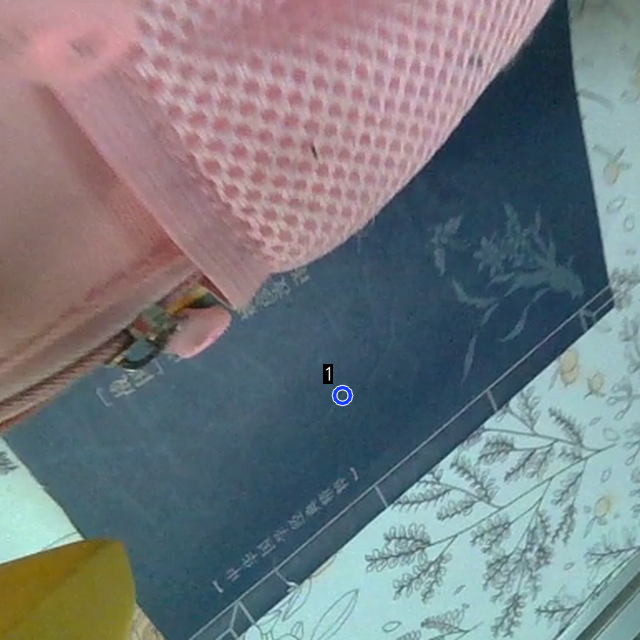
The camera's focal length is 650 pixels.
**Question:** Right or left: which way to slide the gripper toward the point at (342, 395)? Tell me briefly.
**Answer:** left

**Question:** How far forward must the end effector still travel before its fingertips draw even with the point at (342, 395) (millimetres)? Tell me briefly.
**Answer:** 88 mm in the pointing direction.

